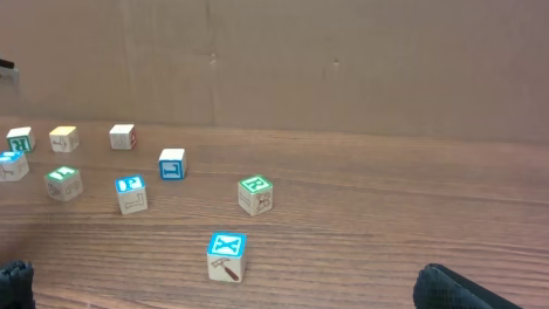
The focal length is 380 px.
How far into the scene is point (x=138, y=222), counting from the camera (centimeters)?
40.5 centimeters.
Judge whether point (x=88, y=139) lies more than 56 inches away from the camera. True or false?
False.
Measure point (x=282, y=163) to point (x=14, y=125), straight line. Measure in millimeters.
496 millimeters.
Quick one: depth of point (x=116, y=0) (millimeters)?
564 millimeters.
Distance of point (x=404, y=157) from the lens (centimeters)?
55.7 centimeters.
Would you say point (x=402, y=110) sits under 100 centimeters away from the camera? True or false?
True.
